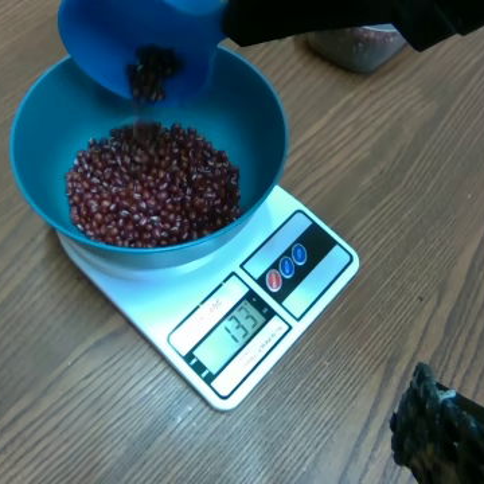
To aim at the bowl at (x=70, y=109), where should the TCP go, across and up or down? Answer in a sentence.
The planar move that aligns the end effector with the bowl at (x=70, y=109) is 9cm left and 2cm up.
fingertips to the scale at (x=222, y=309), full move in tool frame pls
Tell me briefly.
Shift 2cm right, 10cm down and 18cm forward.
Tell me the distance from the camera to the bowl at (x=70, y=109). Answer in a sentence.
In camera coordinates, the bowl at (x=70, y=109) has a depth of 30cm.
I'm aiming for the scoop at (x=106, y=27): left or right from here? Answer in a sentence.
The lateral correction needed for the scoop at (x=106, y=27) is to the left.
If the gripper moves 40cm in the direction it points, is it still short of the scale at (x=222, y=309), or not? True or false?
false
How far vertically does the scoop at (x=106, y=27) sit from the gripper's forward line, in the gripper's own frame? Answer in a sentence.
Aligning the fingers with the scoop at (x=106, y=27), as seen in the wrist camera, takes a vertical move of 7cm up.
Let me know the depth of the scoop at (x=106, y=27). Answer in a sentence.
The z-distance from the camera to the scoop at (x=106, y=27) is 24cm.
